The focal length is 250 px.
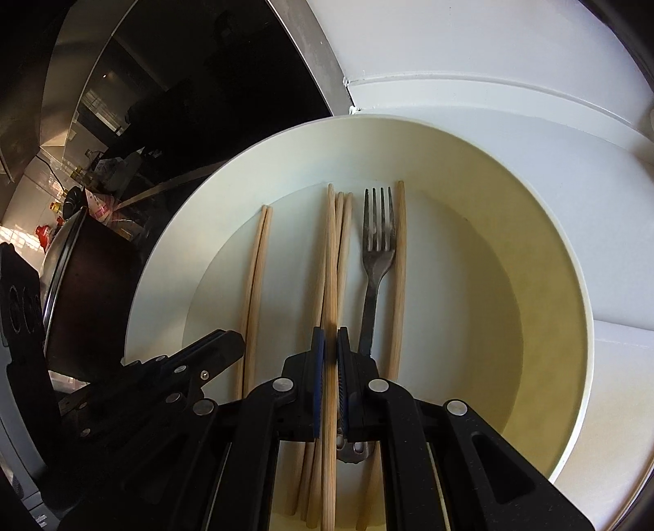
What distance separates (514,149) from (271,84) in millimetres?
249

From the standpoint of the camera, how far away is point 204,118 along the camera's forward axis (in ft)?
0.804

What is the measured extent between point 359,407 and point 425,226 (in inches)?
4.79

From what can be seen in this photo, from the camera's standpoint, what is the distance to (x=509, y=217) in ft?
0.331

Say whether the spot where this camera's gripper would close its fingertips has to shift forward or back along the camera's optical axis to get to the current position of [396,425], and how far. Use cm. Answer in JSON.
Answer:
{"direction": "back", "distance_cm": 7.0}

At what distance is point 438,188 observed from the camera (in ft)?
0.478

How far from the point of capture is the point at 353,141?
154mm

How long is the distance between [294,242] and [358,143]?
0.087m

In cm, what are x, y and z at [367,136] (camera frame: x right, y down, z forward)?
(2.6, -9.4, 14.6)

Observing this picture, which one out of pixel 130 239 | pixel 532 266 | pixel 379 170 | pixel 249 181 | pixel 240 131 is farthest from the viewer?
pixel 240 131

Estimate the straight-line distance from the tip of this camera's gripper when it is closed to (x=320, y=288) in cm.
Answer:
4.5

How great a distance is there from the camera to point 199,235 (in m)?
0.199

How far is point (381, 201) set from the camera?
168 mm

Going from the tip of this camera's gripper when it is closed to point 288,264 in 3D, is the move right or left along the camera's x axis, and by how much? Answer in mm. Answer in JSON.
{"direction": "left", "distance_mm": 31}

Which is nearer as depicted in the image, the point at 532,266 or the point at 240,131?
the point at 532,266

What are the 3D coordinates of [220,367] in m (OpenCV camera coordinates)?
(-0.058, 0.047, 0.120)

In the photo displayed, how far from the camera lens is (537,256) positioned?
8.8 cm

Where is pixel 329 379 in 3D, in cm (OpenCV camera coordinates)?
(0.0, 5.0, 11.8)

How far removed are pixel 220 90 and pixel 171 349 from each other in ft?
0.896

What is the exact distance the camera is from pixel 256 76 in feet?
0.598

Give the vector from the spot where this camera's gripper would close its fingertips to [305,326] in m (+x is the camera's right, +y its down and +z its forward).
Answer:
(-0.016, -0.006, 0.030)

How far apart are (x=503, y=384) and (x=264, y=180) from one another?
0.222 m

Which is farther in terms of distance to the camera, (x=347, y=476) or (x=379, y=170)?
(x=379, y=170)

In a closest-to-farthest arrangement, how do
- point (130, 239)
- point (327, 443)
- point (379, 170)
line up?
point (327, 443) → point (379, 170) → point (130, 239)

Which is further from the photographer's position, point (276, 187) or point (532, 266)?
point (276, 187)

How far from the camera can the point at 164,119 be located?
24.6 cm

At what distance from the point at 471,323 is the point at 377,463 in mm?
95
